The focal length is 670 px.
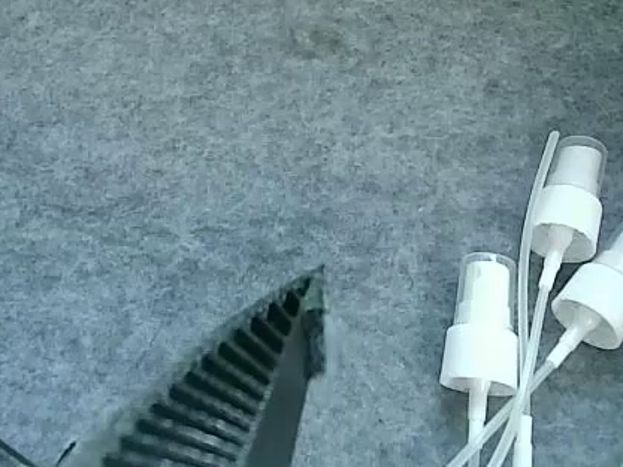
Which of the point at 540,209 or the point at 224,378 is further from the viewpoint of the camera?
the point at 540,209

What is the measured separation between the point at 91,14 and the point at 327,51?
0.325 feet

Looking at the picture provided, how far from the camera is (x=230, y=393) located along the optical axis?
104mm

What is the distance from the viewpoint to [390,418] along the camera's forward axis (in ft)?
0.685

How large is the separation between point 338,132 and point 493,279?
0.268 feet

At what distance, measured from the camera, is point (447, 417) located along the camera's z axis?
20.8 cm

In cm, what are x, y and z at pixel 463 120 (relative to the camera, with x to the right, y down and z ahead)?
(5.8, -4.3, 25.1)

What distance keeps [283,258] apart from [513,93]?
0.110m

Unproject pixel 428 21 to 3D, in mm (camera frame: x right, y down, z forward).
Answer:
(48, -87, 271)

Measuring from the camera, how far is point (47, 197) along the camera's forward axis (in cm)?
24.4

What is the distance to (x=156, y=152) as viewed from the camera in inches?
9.85

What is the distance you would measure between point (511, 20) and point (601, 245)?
0.336 feet

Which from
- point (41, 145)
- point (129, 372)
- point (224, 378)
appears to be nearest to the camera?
point (224, 378)

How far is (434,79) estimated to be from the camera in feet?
0.848

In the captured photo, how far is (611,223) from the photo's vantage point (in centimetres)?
23.2

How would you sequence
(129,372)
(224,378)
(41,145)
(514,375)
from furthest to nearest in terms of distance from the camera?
(41,145) → (129,372) → (514,375) → (224,378)

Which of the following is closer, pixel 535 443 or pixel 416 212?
pixel 535 443

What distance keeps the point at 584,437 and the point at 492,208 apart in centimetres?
7.9

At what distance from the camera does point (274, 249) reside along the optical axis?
0.763ft

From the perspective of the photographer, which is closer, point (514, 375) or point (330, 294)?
point (514, 375)

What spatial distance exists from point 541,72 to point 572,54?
0.64 inches

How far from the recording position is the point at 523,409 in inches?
7.66

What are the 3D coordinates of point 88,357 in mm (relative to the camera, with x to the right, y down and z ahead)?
(-70, 39, 221)
